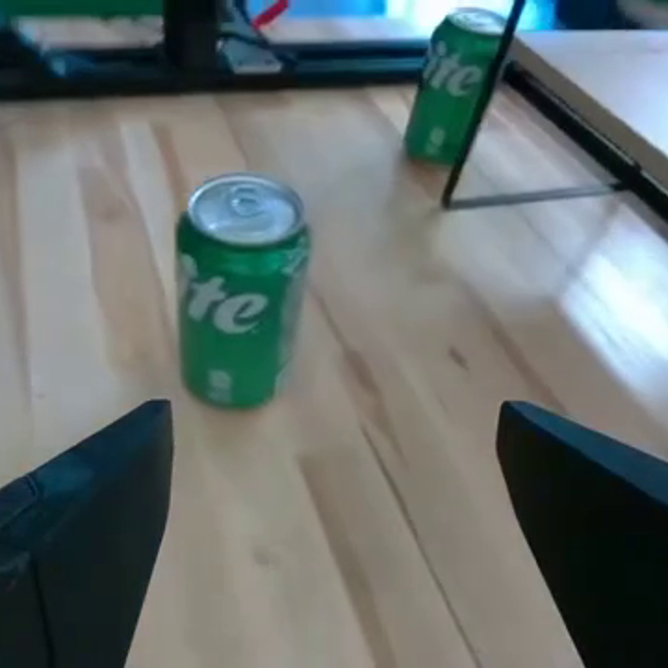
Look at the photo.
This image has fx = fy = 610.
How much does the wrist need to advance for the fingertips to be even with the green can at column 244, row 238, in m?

It's 0.163 m.

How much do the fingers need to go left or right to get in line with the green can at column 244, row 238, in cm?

It's 3.4 cm to the left.

